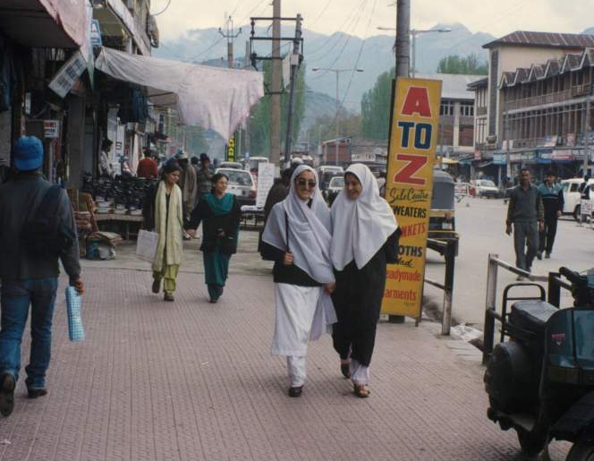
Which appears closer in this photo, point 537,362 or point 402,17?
point 537,362

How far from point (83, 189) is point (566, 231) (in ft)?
58.7

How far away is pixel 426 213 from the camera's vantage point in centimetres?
1085

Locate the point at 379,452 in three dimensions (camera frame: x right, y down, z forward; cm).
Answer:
(50, 135, 596)

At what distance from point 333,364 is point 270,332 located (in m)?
1.63

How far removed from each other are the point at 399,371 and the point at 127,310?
3987 mm

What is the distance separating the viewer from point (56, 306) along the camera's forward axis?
11403mm

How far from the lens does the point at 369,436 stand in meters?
6.34

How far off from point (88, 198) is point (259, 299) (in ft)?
16.2

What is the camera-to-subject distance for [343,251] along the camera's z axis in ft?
24.9

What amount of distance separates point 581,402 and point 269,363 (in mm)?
3998

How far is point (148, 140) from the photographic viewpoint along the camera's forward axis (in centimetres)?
5369

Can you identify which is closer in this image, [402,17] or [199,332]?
[199,332]

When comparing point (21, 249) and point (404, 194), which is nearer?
point (21, 249)

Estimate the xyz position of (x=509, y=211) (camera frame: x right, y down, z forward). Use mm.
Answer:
(3731, -330, 17148)

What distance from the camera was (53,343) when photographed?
911 centimetres

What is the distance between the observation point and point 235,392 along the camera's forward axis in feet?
24.4

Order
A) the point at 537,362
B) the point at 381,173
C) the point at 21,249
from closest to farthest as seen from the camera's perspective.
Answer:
the point at 537,362 < the point at 21,249 < the point at 381,173

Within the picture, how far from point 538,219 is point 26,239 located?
1242cm

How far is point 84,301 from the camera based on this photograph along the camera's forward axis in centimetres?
1184

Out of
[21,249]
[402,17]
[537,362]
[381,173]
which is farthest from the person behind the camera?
[381,173]

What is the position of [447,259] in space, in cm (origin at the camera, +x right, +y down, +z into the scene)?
(157, 30, 1017)

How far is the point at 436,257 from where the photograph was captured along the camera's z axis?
21.0m
